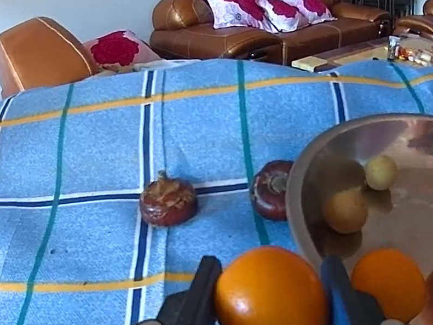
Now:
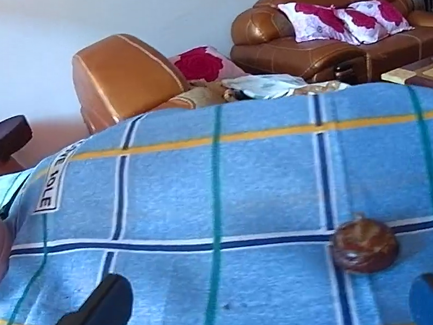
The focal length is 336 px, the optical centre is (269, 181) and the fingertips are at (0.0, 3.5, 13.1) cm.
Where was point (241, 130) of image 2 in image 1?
[85, 103]
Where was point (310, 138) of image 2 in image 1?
[138, 109]
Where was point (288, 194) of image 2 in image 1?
[114, 158]
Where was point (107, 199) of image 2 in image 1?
out of view
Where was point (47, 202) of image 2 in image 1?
out of view
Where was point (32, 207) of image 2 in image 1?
out of view
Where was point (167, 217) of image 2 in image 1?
[22, 179]
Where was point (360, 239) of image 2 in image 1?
[158, 195]
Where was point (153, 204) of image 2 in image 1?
[13, 169]
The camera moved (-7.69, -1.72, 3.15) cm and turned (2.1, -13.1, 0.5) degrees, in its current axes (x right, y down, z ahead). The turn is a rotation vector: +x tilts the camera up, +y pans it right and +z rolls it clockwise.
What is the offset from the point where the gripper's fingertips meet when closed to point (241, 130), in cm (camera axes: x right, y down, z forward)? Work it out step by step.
Match in image 1: (85, 103)
Lens distortion: too large to triangulate
Estimated depth ≈ 25.4 cm
Right of the camera = (x − centre x) × depth / focal length = (241 − 269) × 25.4 / 336 = -2.1 cm
Down from the camera = (y − centre y) × depth / focal length = (130 − 181) × 25.4 / 336 = -3.9 cm
From the fingertips = (right, down, depth) − fingertips = (-2.1, -3.9, 25.4) − (0.0, 3.5, 13.1) = (-2.1, -7.4, 12.3) cm
If I closed now, would that point be between the fingertips? no
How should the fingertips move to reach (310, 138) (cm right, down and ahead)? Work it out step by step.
Match in image 1: (138, 109)
Lens distortion: too large to triangulate
Estimated depth ≈ 24.5 cm
Right of the camera = (x − centre x) × depth / focal length = (310 − 269) × 24.5 / 336 = 3.0 cm
Down from the camera = (y − centre y) × depth / focal length = (138 − 181) × 24.5 / 336 = -3.1 cm
From the fingertips = (right, down, depth) − fingertips = (3.0, -3.1, 24.5) − (0.0, 3.5, 13.1) = (3.0, -6.6, 11.4) cm
If I closed now, would that point be between the fingertips? no
